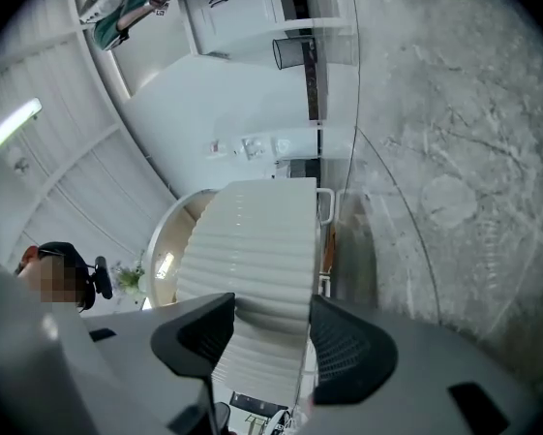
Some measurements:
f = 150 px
Of the two, point (150, 159) and point (210, 144), which one is farther back? -> Point (150, 159).
Range to point (216, 137)? Report lengths in metres. -> ~1.45 meters.
How far away from the viewer does point (146, 203) sit? Report lengths in metres. -> ~1.91 meters.
Is point (211, 164) nearer than 4 meters to the camera or not? Answer yes or no. -> Yes.
Compute the depth of point (156, 143) in camera coordinates. Report lengths in metres. -> ~1.60 meters.
What distance separates point (156, 218) from the camera? Report lengths in metres. -> ~2.09 meters.
How far from point (150, 159) is point (146, 203)? Report lengths in metres. -> ~0.69 meters.
